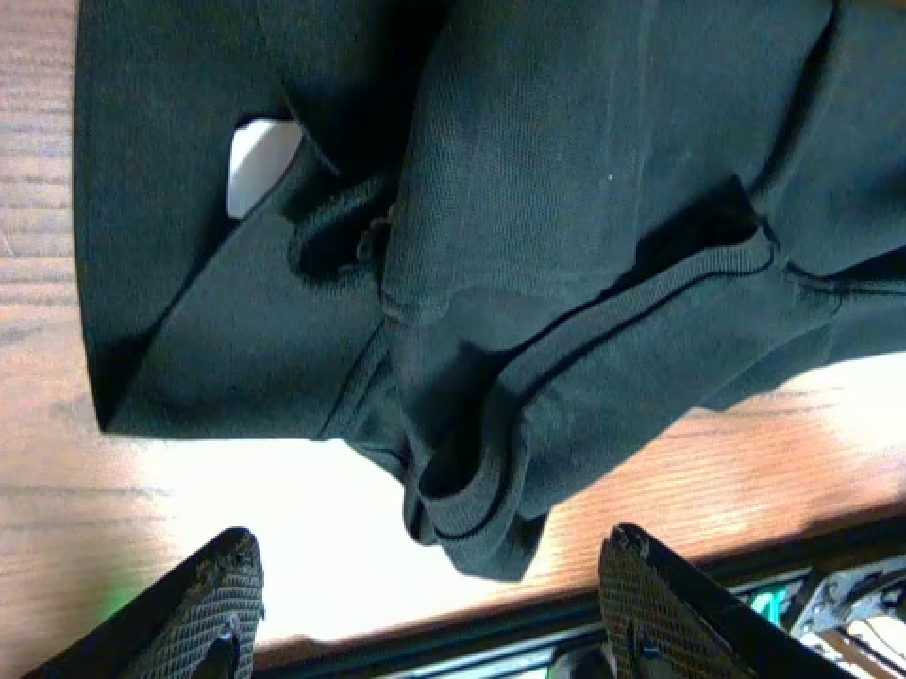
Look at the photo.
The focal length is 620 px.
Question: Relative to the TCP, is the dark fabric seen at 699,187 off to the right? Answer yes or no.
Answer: yes

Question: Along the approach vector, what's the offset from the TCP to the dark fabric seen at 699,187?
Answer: 15.4 cm

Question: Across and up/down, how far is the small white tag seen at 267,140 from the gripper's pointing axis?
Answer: left 4.6 cm, then up 4.7 cm

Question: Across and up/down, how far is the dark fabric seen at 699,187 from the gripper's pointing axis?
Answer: right 9.7 cm, then up 2.4 cm

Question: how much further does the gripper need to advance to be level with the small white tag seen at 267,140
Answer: 10.8 cm

